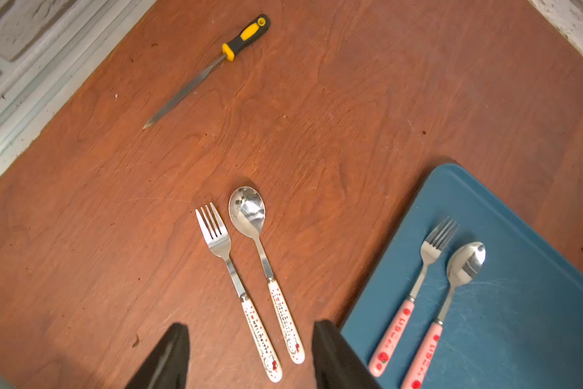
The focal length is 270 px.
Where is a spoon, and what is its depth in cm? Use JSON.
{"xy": [247, 205], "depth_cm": 27.0}
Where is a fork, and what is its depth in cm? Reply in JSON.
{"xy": [210, 222], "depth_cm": 27.9}
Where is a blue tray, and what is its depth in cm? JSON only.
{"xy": [536, 345], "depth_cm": 33.0}
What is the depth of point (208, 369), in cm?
26.7
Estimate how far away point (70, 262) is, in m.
0.256
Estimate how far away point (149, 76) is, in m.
0.284
